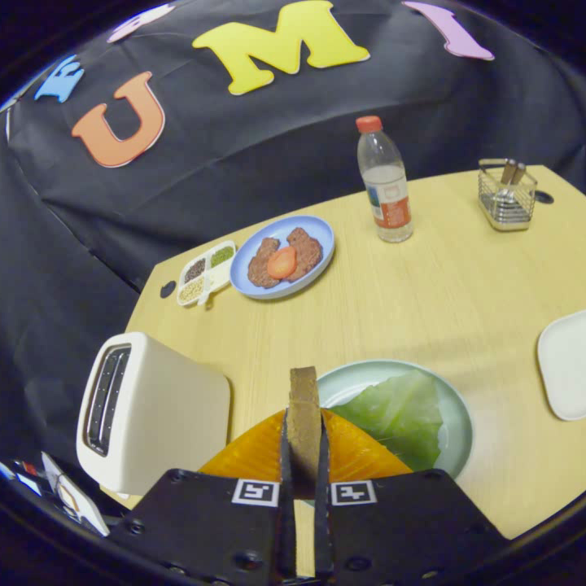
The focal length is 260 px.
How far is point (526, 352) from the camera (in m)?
0.218
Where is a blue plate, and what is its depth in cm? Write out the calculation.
Position in the image: (317, 229)
Opposite edges: (232, 283), (333, 232)
Size in the image = √((333 − 232)² + (283 − 232)²) = 113 px
Real size ≈ 21.0 cm
Depth = focal length × real size / size in the image = 260 × 21.0 / 113 = 48.3 cm
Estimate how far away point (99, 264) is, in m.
0.709
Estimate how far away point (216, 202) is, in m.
0.669
